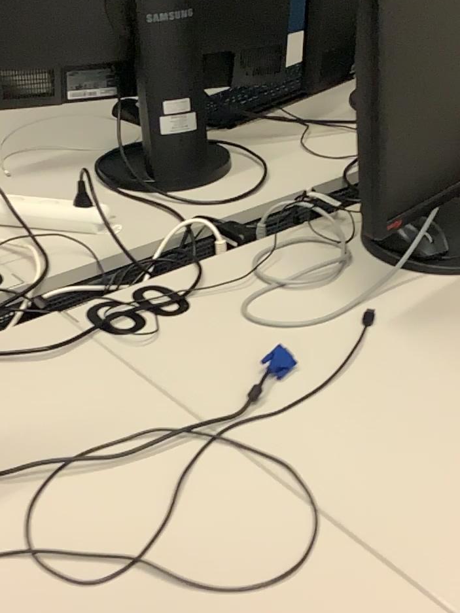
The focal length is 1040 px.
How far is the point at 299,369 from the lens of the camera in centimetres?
129

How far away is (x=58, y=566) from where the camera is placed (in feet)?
3.32

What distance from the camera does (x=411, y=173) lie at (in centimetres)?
142

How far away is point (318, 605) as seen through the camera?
958 millimetres

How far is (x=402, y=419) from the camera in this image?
1.20 metres

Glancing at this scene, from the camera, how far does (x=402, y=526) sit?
1.04 meters

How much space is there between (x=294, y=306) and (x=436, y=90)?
346mm

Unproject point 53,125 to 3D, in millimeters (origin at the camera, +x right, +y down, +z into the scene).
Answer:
(-344, -356, 2036)

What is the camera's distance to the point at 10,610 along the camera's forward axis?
964 millimetres

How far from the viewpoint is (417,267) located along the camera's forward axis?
151 centimetres

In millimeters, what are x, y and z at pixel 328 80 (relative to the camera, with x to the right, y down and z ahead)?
(198, -452, 2075)

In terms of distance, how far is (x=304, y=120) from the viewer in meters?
2.09

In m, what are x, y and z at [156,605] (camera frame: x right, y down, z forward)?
(-0.07, 0.27, 0.96)
